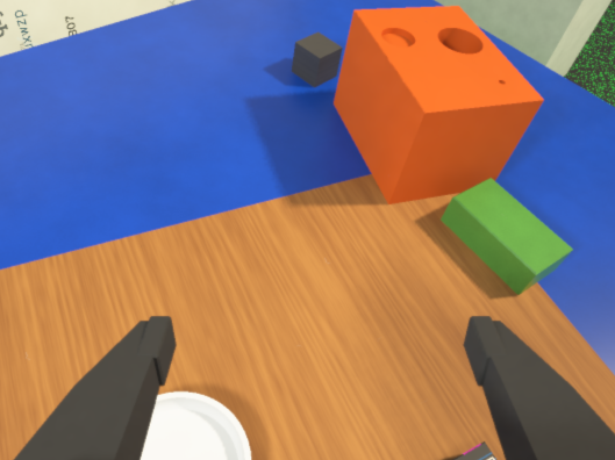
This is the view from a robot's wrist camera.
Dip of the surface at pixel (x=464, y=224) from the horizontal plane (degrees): 90
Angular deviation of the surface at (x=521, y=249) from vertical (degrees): 89
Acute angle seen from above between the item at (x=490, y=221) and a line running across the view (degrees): 54
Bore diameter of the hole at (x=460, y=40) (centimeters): 2.9
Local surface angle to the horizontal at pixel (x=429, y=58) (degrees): 0
